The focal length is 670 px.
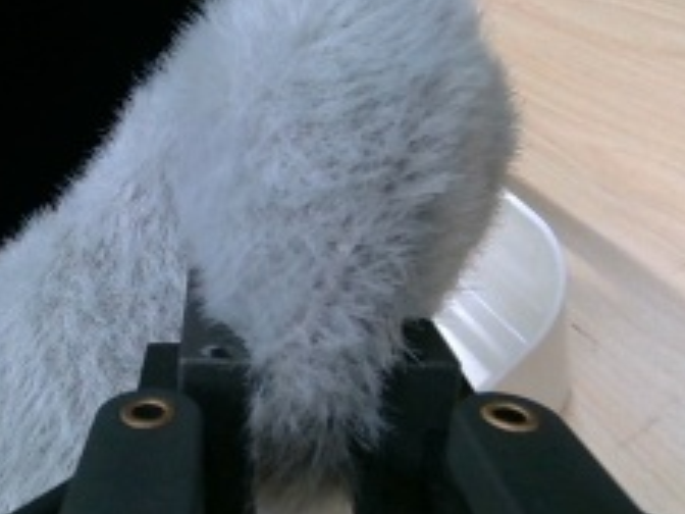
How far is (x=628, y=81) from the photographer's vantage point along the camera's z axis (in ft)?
1.24

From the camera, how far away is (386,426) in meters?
0.08

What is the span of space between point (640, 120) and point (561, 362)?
6.40 inches

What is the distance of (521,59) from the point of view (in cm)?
41.3

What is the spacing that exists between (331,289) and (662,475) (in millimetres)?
239

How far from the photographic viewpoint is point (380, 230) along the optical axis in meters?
0.08

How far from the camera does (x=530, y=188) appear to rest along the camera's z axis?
0.36 meters

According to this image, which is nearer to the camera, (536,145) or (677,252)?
(677,252)

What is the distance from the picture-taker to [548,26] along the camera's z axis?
1.378 feet

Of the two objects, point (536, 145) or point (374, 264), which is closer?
point (374, 264)

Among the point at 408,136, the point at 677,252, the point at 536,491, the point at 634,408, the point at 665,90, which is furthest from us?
the point at 665,90

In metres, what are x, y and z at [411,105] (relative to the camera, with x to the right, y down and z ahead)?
(0.008, -0.018, 0.081)

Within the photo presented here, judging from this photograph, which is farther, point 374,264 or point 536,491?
point 374,264

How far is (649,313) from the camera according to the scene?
1.010 feet

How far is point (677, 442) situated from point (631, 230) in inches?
3.88

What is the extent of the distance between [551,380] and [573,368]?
5.0 cm

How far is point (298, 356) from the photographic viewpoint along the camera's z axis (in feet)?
0.26

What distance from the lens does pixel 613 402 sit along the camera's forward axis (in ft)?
0.96

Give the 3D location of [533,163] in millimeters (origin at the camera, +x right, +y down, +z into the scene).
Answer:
(97, -49, 370)

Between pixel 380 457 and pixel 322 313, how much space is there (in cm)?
1.8

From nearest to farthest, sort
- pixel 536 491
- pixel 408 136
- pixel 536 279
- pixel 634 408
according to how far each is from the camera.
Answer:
pixel 536 491, pixel 408 136, pixel 536 279, pixel 634 408

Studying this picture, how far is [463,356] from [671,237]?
10.4 cm

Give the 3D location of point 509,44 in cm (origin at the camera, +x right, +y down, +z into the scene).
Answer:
(9.8, -12.8, 42.3)
